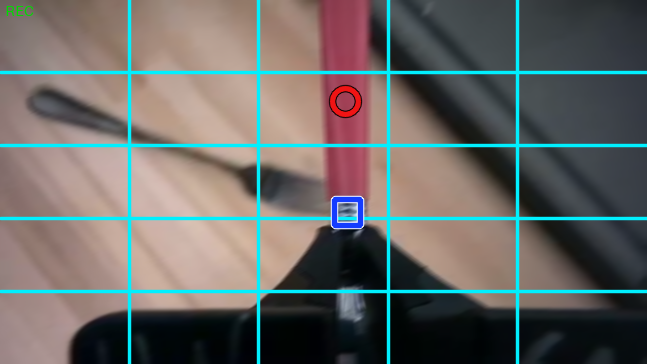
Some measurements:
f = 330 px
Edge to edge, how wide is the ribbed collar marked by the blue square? 10 mm
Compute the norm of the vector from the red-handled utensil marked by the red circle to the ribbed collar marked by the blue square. 36 mm
